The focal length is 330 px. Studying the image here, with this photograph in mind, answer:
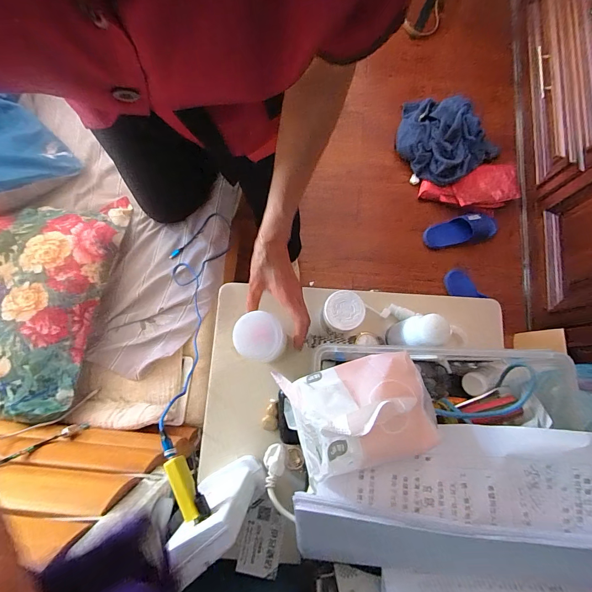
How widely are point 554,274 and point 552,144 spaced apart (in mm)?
440

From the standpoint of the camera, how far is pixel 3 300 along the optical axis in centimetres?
60.9

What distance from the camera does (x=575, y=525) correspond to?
0.272 meters

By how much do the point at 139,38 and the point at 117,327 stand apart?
592mm

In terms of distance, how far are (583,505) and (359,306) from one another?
0.263 meters

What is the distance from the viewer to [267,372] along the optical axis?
491 millimetres

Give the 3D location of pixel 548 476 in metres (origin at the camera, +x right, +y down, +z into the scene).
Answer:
(0.212, 0.152, 0.278)

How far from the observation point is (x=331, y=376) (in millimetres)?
321

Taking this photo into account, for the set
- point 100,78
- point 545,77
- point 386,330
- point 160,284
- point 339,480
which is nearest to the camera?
point 100,78

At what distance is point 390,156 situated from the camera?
1.253 metres

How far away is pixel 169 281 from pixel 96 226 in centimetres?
18.3

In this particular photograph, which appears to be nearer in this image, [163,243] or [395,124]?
[163,243]

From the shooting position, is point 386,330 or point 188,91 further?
point 386,330

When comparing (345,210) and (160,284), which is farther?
(345,210)

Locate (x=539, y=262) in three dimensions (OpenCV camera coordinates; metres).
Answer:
(0.816, -0.114, 1.108)

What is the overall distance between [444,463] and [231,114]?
0.468 metres

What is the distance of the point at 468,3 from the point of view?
152.4 cm

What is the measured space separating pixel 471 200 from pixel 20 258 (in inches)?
52.22

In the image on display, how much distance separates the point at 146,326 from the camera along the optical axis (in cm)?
67.9

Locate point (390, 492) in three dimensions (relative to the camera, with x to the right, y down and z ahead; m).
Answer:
(0.089, 0.184, 0.311)

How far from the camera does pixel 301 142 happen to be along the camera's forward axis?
382 millimetres

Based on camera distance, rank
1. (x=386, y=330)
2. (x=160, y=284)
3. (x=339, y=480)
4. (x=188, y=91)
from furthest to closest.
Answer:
(x=160, y=284) > (x=386, y=330) > (x=339, y=480) > (x=188, y=91)

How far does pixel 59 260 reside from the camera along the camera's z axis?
0.636m
